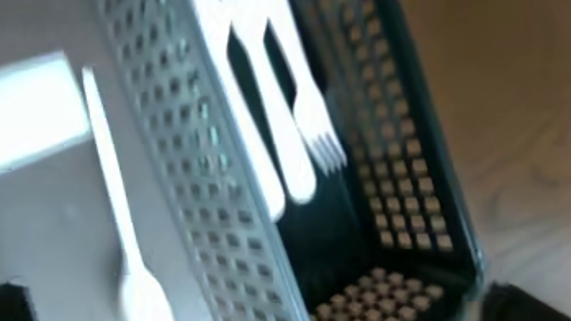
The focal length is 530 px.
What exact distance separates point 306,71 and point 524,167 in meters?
0.250

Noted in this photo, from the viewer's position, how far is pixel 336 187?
0.359 m

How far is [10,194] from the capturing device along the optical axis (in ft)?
0.844

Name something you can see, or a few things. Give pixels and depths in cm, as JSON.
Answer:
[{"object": "white label", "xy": [17, 110], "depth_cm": 26.0}]

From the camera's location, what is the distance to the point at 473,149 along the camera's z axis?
0.450m

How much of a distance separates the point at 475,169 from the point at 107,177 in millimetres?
303

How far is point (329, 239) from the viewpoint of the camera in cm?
35.5

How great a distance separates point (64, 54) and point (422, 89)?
197mm

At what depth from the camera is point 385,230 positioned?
35.8cm

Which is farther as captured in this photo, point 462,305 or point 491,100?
point 491,100

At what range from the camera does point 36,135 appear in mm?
264

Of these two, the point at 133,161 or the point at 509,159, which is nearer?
the point at 133,161

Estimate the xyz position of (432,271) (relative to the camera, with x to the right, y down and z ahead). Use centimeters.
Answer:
(8.8, 6.6, 33.3)

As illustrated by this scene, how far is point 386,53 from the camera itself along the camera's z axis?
0.306m

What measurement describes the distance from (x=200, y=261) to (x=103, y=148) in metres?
0.082

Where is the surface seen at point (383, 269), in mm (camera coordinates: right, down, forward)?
(62, 70, 353)

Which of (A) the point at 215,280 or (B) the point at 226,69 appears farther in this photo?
(B) the point at 226,69

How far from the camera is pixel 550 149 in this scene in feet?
1.666
